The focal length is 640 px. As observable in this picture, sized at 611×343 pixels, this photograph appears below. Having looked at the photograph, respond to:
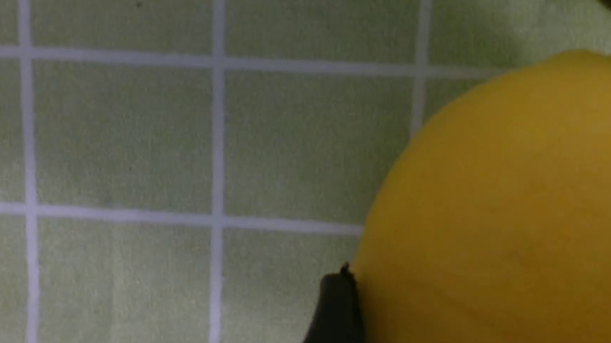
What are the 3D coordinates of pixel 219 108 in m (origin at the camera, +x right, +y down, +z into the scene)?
(-0.021, -0.016, 0.158)

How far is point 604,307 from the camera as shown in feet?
0.30

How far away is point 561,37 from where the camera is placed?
0.491 ft

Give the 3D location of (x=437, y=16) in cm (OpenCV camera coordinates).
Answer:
(3.1, -3.6, 15.1)

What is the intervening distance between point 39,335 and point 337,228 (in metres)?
0.09

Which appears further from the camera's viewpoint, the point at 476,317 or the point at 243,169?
the point at 243,169

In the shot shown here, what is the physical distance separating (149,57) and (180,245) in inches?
1.90

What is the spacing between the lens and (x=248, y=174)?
16.0 centimetres

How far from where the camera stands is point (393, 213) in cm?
10.7

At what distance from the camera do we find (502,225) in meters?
0.10

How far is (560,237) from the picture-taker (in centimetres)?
9.4

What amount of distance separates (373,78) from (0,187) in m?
0.10

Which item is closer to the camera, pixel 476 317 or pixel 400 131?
pixel 476 317

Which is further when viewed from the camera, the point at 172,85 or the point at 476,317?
the point at 172,85

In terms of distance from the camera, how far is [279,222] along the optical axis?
0.16 metres

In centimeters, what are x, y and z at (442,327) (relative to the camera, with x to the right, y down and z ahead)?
(2.1, 2.4, 9.8)

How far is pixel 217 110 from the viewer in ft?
0.52

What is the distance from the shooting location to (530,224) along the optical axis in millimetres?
95

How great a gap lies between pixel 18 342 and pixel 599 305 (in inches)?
5.72

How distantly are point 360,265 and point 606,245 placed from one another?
0.04 metres
